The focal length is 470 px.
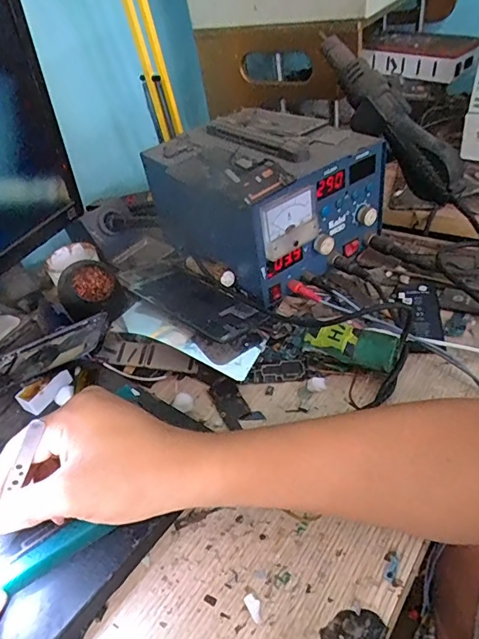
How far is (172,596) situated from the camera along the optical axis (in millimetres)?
318

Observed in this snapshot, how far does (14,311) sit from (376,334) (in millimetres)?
429

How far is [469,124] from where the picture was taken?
0.70 m

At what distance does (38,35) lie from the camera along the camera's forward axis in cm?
68.9

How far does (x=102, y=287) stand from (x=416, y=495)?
0.40m

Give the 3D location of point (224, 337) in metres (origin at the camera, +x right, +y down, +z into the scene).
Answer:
(-0.014, 0.017, 0.435)

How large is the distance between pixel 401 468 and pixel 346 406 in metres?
0.12

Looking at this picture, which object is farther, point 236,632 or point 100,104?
point 100,104

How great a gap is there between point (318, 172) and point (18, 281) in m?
0.41

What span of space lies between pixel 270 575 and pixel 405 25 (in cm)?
106.0

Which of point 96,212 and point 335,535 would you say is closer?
point 335,535

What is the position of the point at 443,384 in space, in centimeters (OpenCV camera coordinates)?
(17.9, 5.7, 40.9)

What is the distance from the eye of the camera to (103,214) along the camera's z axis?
622 millimetres

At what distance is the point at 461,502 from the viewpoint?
28.3cm

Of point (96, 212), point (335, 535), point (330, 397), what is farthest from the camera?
point (96, 212)

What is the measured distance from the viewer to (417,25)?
96.3cm

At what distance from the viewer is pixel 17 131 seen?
50.7cm

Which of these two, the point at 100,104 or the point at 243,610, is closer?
the point at 243,610

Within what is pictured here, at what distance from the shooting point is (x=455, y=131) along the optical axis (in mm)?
744

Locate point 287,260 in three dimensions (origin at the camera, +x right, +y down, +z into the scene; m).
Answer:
(0.051, -0.063, 0.498)

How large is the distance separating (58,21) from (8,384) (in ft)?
1.85

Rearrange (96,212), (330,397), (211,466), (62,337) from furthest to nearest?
(96,212), (62,337), (330,397), (211,466)

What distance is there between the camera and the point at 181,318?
0.47 metres
